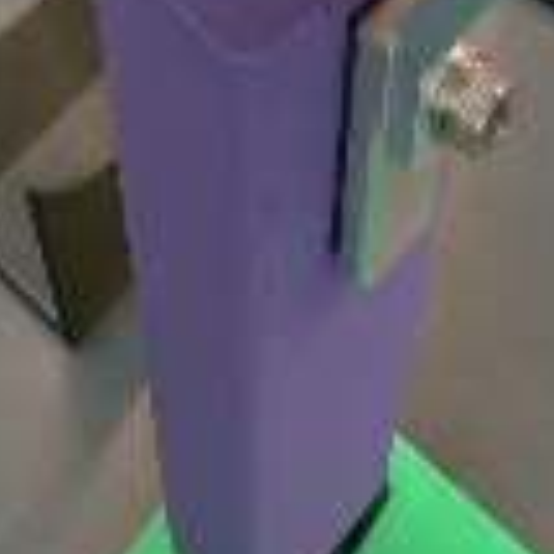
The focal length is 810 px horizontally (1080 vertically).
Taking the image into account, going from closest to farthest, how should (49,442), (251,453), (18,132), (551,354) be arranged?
(251,453) < (49,442) < (551,354) < (18,132)

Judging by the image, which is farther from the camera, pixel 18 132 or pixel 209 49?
pixel 18 132

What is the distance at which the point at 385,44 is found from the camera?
117mm

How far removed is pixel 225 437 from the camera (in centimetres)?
17.1

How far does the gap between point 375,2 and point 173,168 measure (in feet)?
0.124

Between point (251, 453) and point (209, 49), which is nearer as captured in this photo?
point (209, 49)

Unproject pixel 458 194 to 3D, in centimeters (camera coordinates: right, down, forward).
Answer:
(8.7, -3.0, 39.4)

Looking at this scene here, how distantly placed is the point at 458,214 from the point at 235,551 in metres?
0.227

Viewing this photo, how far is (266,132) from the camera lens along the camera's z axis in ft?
0.388

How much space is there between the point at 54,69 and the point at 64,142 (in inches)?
1.11

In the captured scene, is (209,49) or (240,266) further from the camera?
(240,266)

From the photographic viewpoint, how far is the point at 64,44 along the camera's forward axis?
40.3 cm

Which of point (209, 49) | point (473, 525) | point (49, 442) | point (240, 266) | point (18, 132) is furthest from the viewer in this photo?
point (18, 132)

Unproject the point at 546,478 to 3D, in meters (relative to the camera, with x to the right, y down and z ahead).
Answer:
(0.109, 0.061, 0.325)

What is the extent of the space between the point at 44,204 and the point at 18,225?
82 millimetres

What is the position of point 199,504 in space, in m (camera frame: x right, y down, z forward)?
(-0.019, 0.042, 0.199)

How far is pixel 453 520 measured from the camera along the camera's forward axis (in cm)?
26.2

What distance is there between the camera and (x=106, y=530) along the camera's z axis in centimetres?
31.1

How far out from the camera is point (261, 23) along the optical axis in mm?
113

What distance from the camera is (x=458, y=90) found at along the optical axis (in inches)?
4.64

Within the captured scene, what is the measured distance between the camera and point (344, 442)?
7.97 inches

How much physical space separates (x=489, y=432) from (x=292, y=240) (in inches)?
8.63

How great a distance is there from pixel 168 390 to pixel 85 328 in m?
0.180
